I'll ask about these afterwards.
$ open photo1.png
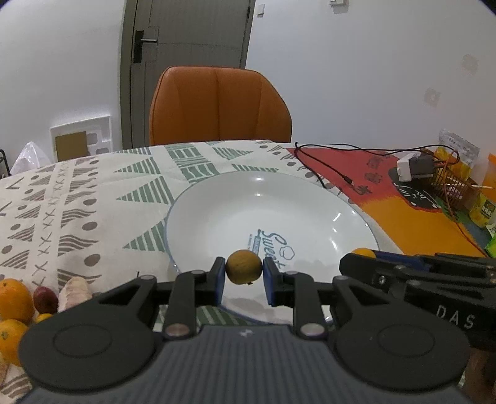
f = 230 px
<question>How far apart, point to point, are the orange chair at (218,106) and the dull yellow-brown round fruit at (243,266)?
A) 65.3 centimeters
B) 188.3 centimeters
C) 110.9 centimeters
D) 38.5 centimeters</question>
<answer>A)</answer>
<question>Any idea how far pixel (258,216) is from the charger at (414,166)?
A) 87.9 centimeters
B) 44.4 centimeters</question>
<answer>B)</answer>
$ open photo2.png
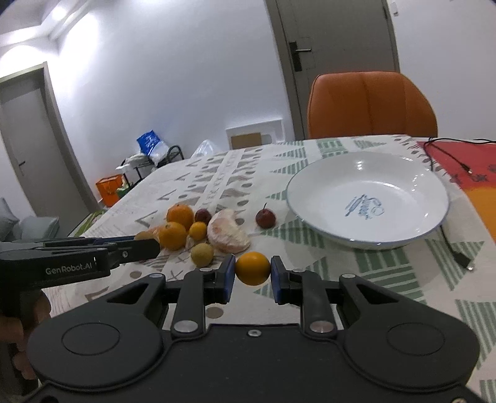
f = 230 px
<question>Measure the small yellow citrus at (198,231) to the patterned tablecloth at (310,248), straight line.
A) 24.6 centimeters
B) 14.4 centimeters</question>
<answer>B)</answer>
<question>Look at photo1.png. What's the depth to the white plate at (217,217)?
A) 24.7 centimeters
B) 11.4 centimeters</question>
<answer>A)</answer>
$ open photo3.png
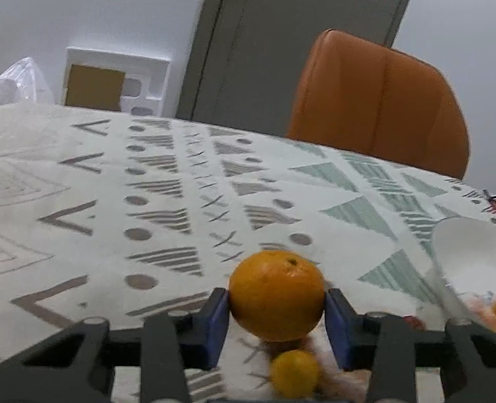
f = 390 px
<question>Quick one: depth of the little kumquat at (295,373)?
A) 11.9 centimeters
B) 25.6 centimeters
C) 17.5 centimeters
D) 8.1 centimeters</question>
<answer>C)</answer>
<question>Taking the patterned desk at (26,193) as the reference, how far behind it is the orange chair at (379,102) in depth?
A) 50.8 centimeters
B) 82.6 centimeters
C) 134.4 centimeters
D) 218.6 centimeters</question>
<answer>A)</answer>
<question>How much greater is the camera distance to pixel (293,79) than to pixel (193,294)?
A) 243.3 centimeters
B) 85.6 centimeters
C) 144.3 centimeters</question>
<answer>C)</answer>
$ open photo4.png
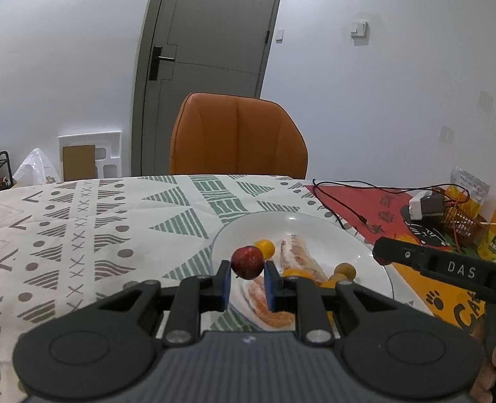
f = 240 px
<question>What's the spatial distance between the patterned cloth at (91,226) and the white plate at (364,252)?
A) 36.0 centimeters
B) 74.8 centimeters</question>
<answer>A)</answer>
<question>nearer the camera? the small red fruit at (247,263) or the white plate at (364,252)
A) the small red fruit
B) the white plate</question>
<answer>A)</answer>
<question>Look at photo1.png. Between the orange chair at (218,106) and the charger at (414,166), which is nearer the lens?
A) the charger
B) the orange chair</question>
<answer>A)</answer>
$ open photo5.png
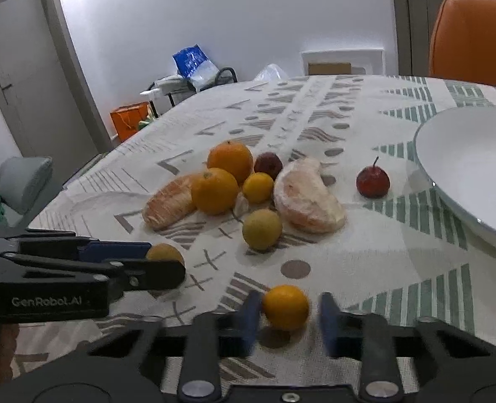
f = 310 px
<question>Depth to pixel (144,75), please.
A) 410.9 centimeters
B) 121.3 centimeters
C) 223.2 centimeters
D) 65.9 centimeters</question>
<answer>C)</answer>
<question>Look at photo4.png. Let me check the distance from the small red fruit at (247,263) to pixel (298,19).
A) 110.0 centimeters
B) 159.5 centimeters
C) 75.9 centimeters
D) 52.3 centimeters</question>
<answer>B)</answer>
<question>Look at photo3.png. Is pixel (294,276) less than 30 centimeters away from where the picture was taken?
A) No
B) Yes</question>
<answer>B)</answer>
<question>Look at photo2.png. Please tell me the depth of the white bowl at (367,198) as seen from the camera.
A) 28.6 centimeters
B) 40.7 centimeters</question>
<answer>A)</answer>
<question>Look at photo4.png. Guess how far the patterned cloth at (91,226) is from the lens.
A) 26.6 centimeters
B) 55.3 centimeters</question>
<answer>A)</answer>
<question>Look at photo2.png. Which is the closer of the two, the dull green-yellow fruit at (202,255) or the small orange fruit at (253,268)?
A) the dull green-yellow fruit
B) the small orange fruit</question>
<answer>B)</answer>
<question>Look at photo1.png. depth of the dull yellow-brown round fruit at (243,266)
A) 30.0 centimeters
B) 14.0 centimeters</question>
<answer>B)</answer>
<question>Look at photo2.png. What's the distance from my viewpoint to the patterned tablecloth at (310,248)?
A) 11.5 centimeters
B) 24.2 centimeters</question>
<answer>B)</answer>
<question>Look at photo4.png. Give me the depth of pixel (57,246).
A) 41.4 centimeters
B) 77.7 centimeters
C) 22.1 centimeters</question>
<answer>C)</answer>
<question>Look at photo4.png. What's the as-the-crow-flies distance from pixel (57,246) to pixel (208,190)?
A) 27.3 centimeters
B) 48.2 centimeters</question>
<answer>A)</answer>
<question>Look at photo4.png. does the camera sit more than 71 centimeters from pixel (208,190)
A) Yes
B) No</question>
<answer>B)</answer>
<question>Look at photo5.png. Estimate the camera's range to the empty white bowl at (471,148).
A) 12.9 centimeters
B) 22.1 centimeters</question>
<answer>B)</answer>
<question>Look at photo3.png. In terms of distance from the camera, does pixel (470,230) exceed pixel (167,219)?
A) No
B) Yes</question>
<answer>B)</answer>
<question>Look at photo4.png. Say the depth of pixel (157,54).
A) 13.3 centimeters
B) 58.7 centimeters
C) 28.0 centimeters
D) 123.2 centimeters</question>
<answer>D)</answer>
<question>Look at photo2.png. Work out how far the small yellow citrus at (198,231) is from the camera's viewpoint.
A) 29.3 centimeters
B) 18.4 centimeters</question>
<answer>A)</answer>
